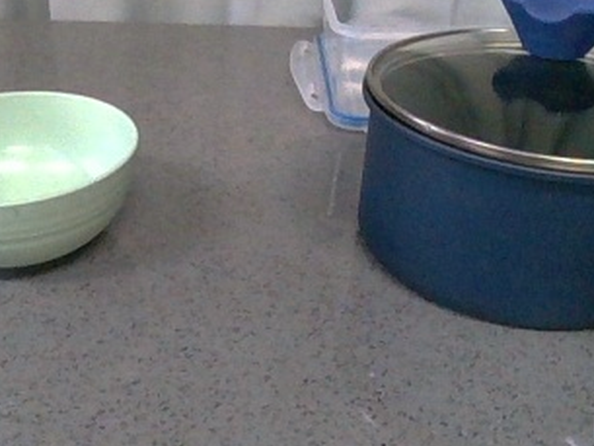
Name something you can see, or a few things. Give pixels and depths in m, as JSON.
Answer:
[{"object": "navy saucepan", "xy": [532, 223], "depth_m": 0.337}, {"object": "blue knob", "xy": [569, 8], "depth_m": 0.356}]

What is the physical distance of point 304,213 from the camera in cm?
44.9

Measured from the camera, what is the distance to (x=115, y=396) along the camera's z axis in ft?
1.021

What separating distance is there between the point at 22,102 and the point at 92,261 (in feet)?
0.373

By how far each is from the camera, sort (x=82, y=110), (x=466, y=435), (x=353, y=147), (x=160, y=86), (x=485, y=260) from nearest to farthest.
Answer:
(x=466, y=435), (x=485, y=260), (x=82, y=110), (x=353, y=147), (x=160, y=86)

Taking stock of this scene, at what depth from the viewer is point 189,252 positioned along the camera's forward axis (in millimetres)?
406

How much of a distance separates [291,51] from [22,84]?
233 millimetres

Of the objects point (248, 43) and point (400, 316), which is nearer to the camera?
point (400, 316)

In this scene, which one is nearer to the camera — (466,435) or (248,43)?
(466,435)

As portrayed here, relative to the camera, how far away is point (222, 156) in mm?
505

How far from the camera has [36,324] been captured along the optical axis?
0.346 meters

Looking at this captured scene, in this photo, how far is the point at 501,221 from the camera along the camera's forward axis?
34.1cm

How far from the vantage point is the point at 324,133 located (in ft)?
1.791

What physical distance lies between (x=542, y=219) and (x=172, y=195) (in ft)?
0.701

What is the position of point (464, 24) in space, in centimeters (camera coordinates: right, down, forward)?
(14.8, -17.8, 71.6)

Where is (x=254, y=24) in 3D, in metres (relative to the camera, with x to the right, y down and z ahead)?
(-0.043, -0.195, 0.760)

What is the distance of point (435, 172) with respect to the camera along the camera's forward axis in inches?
13.67

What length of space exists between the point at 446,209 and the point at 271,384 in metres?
0.109
